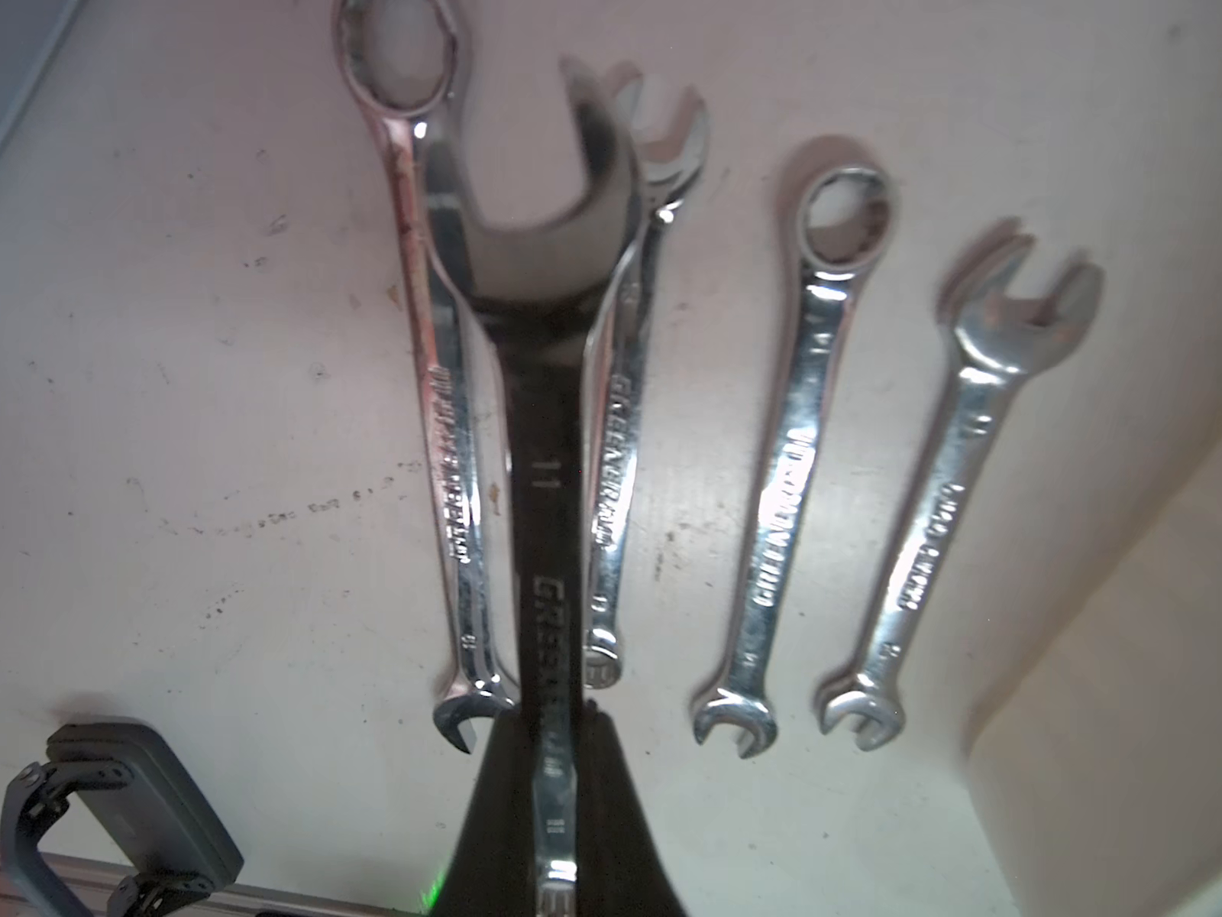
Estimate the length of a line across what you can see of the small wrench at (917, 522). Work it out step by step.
Actual size: about 13.5 cm
Edges: (821, 731), (1022, 299)
Apparent size = sqrt((1022 - 821)^2 + (731 - 299)^2) = 476 px
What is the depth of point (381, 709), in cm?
20.8
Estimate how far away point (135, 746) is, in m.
0.230
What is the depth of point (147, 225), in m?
0.144
